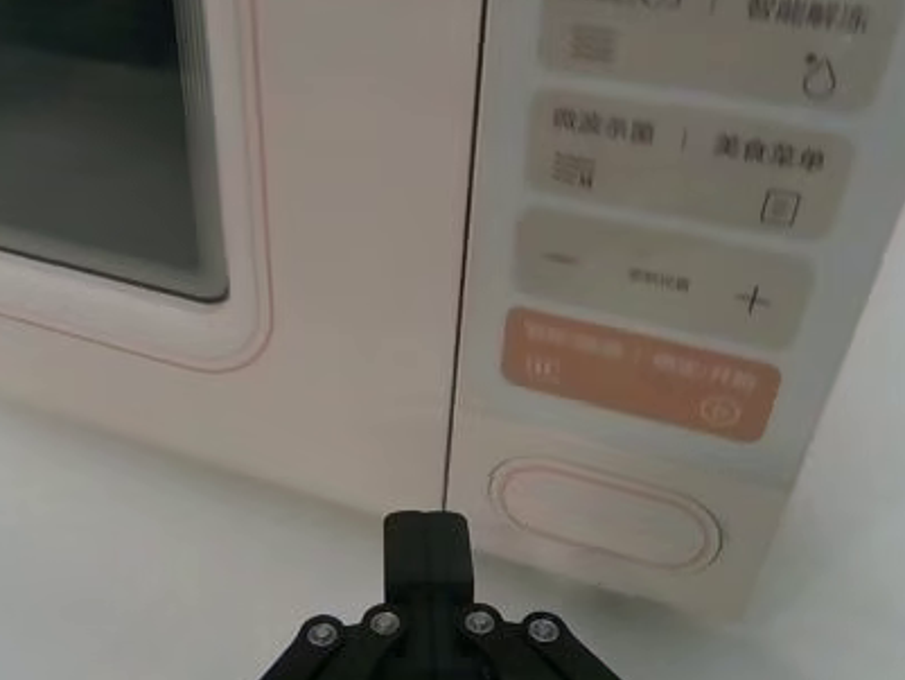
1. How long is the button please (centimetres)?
5.7 centimeters
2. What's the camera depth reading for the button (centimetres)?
22.3 centimeters
